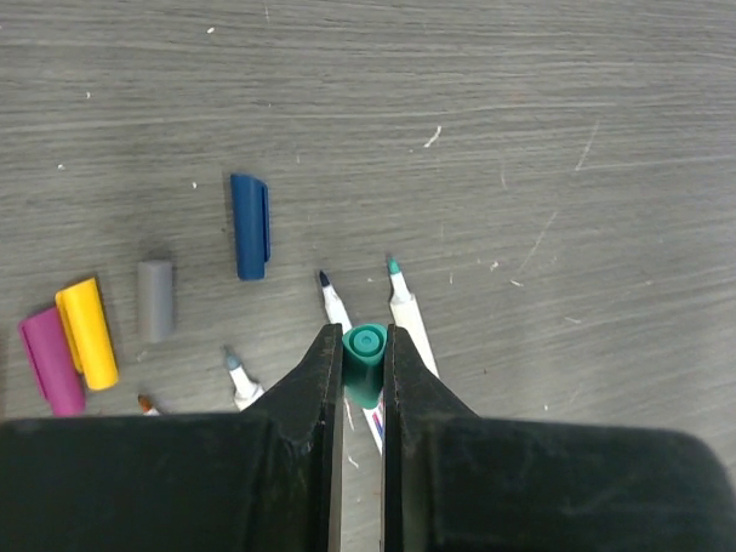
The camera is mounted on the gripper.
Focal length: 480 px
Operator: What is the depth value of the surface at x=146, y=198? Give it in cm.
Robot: 18.1 centimetres or so.
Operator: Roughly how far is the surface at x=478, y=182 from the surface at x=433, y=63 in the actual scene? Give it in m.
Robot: They're about 0.058 metres apart.
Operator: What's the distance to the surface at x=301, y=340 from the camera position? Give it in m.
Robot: Approximately 0.214 metres.
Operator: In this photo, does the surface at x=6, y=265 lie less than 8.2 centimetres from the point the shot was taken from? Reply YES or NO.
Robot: NO
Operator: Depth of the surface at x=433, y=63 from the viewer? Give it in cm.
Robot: Roughly 21.3 centimetres from the viewpoint.
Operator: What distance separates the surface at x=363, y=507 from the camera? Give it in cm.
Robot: The surface at x=363, y=507 sits about 24.3 centimetres away.
